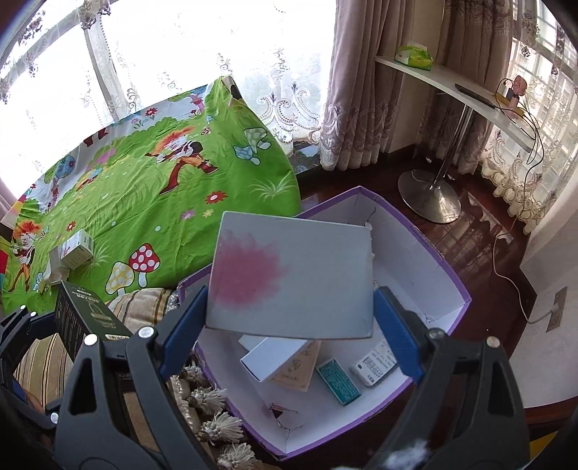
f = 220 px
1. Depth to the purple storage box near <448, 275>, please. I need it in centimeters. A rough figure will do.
roughly 24 cm
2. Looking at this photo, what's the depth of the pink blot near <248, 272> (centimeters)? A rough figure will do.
roughly 11 cm
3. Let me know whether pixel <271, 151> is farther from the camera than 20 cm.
yes
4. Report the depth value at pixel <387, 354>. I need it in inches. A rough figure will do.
roughly 10 in
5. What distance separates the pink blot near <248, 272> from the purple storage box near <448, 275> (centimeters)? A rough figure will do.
roughly 27 cm
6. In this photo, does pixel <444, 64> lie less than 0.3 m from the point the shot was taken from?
no
